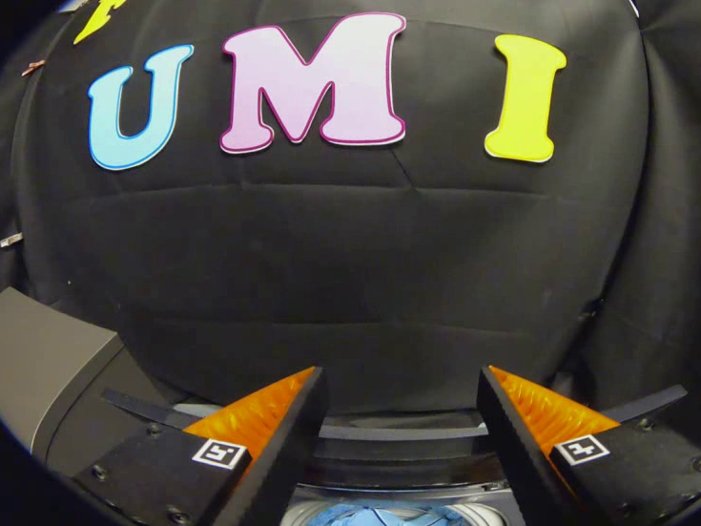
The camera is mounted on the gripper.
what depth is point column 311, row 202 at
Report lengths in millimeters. 584
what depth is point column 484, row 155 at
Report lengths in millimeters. 517
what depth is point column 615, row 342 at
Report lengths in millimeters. 560
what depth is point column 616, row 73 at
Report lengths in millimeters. 373
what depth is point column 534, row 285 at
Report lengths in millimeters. 625
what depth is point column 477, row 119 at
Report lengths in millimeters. 487
